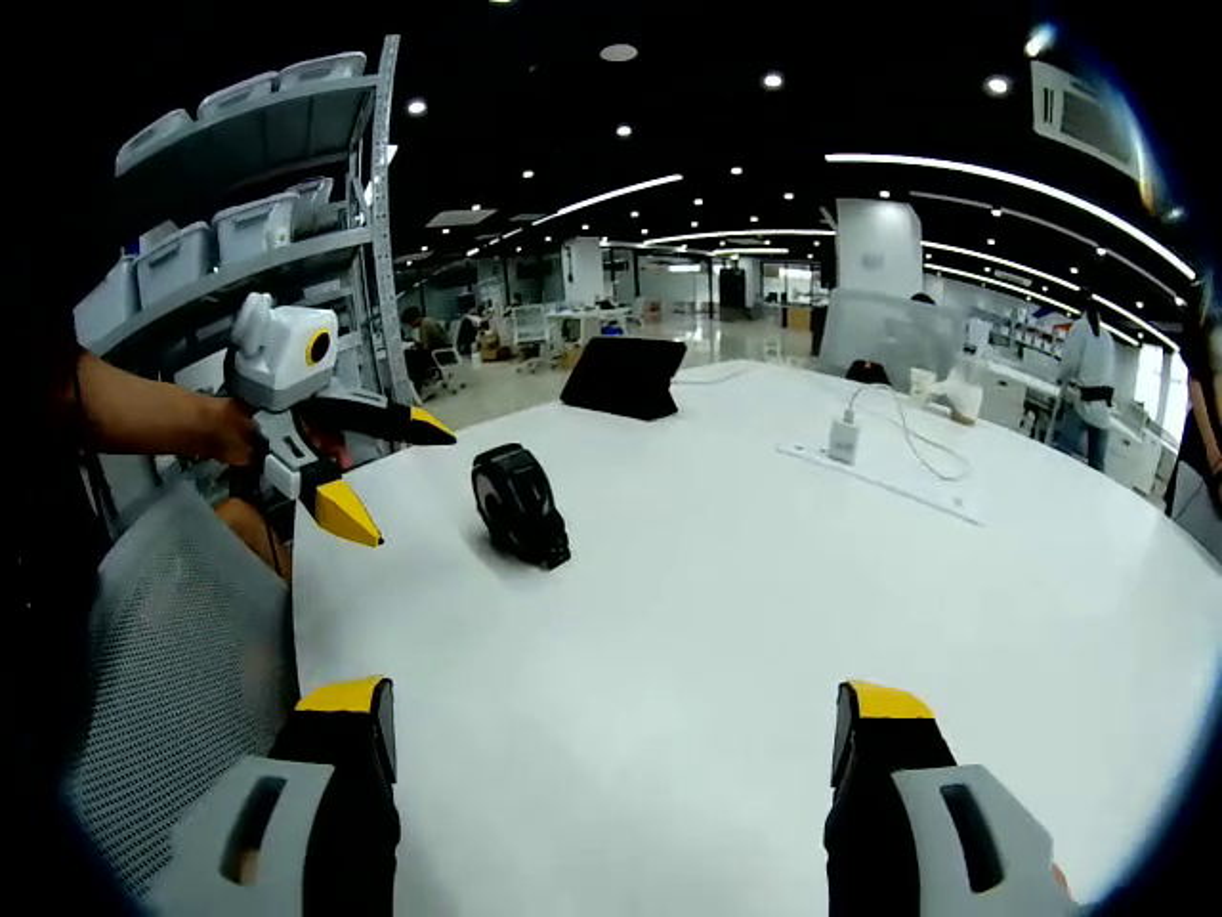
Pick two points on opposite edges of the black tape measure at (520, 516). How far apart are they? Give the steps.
True span ≈ 10.1 cm
Endpoints: (496, 449), (538, 564)
Span in pixels = √((538 − 496)² + (564 − 449)²) = 122 px
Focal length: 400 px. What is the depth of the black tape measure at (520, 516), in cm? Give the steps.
Distance = focal length × true span ÷ span in pixels = 400 × 10.1 ÷ 122 = 33.1 cm
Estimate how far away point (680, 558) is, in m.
0.32
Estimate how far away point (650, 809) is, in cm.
14.7
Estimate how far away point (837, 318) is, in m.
1.06
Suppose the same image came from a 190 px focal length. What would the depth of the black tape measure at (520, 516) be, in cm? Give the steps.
Distance = focal length × true span ÷ span in pixels = 190 × 10.1 ÷ 122 = 15.7 cm
